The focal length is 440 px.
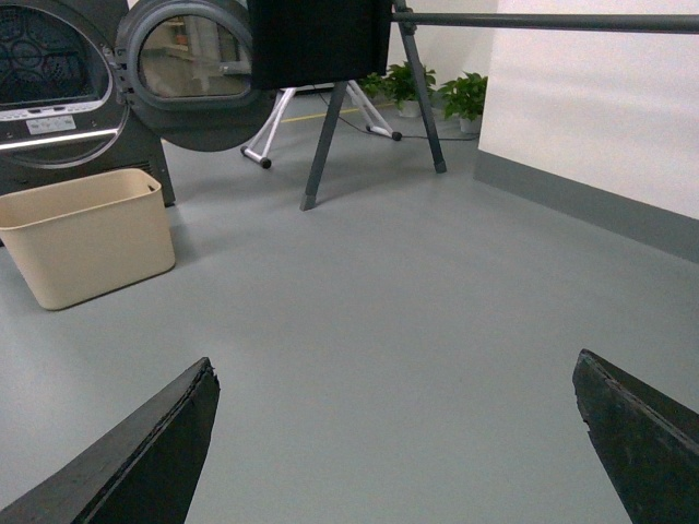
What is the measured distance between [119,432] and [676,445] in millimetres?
93

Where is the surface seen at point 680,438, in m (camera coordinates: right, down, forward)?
(0.054, 0.028, 0.071)

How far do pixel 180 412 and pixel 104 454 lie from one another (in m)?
0.014

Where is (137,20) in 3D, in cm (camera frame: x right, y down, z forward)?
(-59.8, -69.5, 121.0)

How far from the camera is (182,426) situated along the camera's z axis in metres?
0.082

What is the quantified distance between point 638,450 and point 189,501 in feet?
0.287

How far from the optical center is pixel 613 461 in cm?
8.6

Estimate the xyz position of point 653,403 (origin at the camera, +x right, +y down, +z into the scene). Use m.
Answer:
(0.056, 0.025, 0.079)

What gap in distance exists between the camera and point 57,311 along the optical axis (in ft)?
3.477

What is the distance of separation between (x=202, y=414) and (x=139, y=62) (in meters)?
1.432

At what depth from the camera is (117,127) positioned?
4.356 feet

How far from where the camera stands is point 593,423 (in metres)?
0.091

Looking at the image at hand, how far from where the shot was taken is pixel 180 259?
4.119 feet

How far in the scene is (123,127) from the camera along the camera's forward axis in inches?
52.52

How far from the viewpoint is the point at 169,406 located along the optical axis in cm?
8.0

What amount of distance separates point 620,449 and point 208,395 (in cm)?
8.5

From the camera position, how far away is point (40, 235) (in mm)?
960
